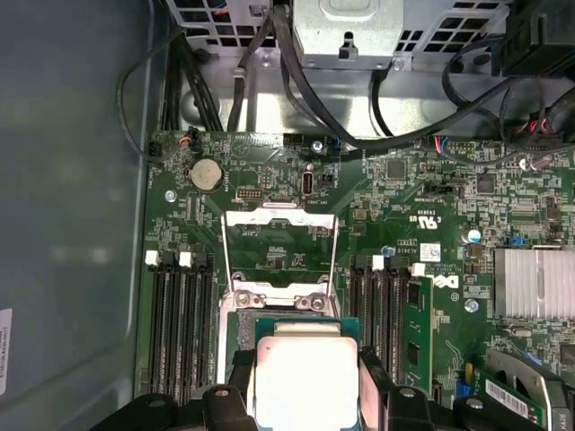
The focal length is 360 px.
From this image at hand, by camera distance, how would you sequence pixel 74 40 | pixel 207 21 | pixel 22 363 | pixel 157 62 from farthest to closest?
pixel 157 62, pixel 207 21, pixel 74 40, pixel 22 363

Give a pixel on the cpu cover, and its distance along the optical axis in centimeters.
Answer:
[280, 215], 22.9 centimeters

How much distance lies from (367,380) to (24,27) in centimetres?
17.4

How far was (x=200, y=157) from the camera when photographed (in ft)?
0.77

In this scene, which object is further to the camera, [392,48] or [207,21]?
[207,21]

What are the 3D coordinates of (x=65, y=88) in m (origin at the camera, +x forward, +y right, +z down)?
(0.148, -0.093, -0.055)

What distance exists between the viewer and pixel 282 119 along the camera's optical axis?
0.821ft

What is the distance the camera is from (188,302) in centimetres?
22.4

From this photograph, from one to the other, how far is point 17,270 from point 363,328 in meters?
0.18

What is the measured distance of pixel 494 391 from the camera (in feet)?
0.60

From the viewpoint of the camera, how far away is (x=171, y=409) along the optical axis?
99mm

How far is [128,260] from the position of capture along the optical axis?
8.49 inches

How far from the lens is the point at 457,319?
223 mm

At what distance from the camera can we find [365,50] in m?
0.15

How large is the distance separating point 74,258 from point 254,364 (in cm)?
9.5

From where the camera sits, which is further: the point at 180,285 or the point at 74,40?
the point at 180,285

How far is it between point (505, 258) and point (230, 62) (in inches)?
8.89

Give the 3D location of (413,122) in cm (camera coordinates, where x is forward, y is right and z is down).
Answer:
(24.8, 8.9, -6.7)
